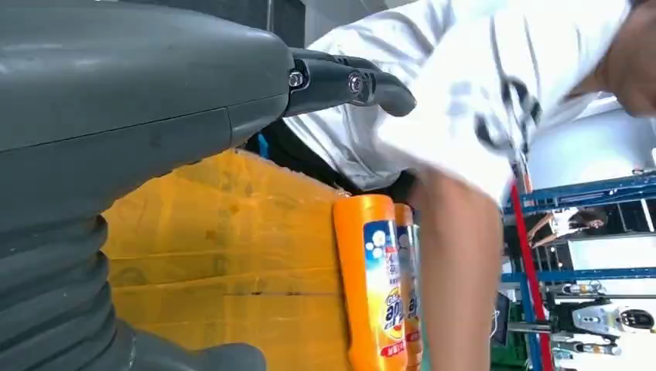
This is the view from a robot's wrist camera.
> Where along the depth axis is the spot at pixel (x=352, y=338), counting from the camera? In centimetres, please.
41.6
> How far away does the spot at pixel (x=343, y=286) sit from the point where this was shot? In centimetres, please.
45.6
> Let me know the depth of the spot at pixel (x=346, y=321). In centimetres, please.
44.7
